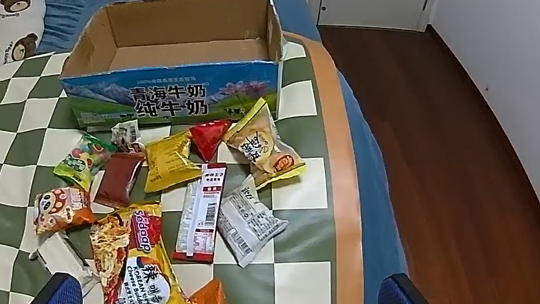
[request] Toward the red-white box at pixel (204, 214), how far does the large noodle packet at pixel (139, 263) need to go in each camera direction: left/right, up/down, forward/back? [mm] Count right and down and forward as positive.
[reply] (80, -60, 29)
[request] Is the red-white box at pixel (204, 214) under 100 millimeters wide? (yes/no)
[reply] Yes
